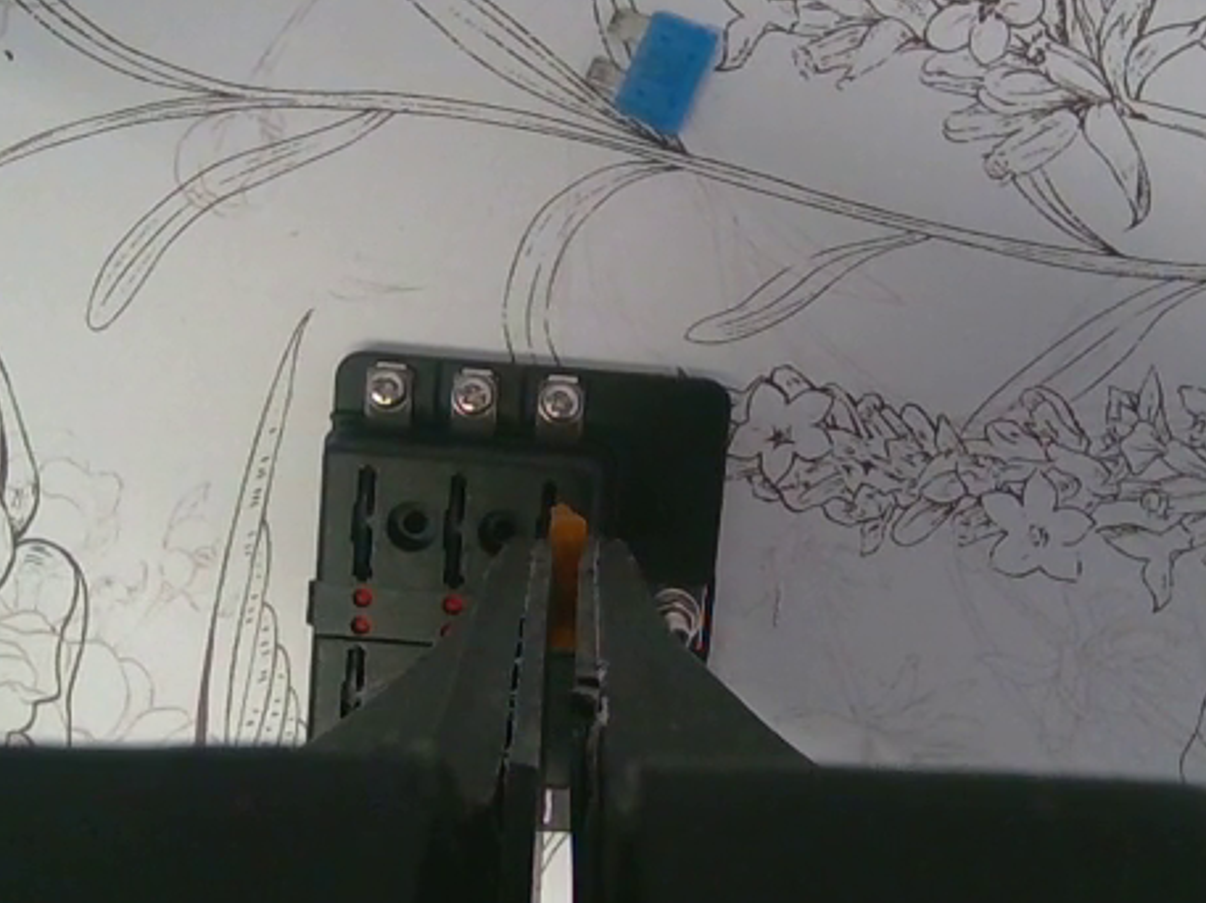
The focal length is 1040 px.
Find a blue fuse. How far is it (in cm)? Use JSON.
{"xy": [676, 54], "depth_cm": 18.2}
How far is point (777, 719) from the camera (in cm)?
19.5
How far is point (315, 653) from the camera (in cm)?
17.3
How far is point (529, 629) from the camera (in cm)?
10.6
